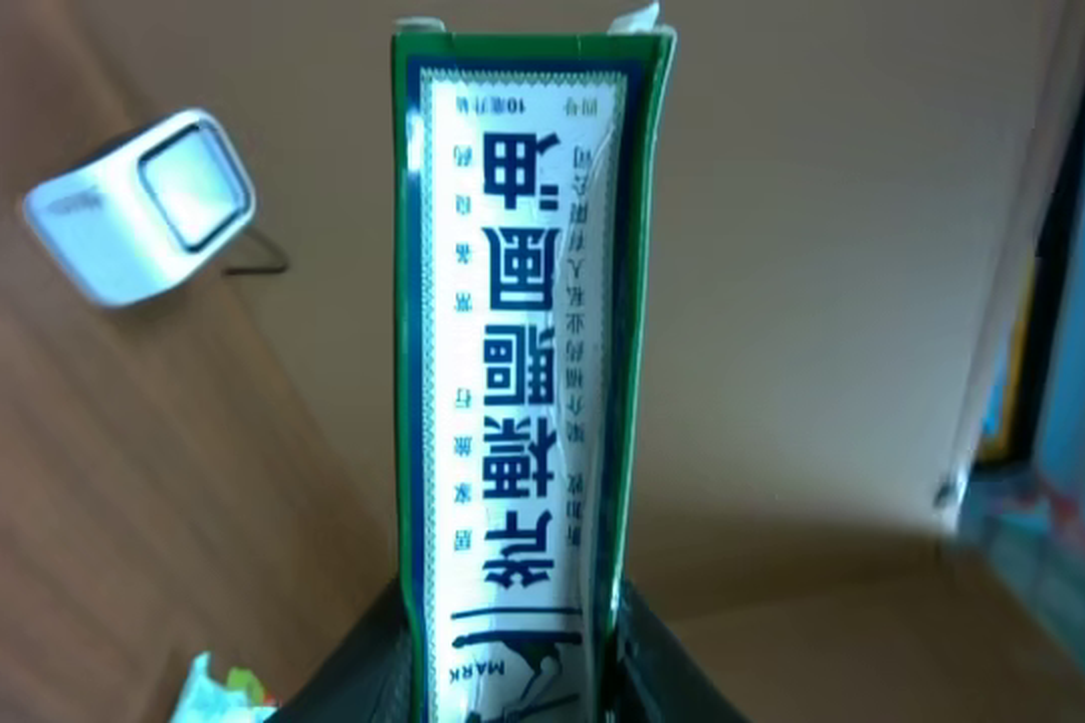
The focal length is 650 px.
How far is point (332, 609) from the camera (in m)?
0.67
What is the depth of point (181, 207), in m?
0.44
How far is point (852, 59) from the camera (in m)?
0.52
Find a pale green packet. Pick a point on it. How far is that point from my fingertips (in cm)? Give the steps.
Where the fingertips would meet: at (512, 598), depth ≈ 9.5 cm
Pale green packet: at (527, 109), depth ≈ 7.1 cm
Ahead = object depth - fingertip depth = 7.1 - 9.5 = -2.4 cm
Right of the fingertips ≈ 0.2 cm
Down from the fingertips ≈ -6.2 cm
Straight-line distance = √(ahead² + right² + down²) = √((-2.4)² + 0.2² + (-6.2)²) = 6.7 cm
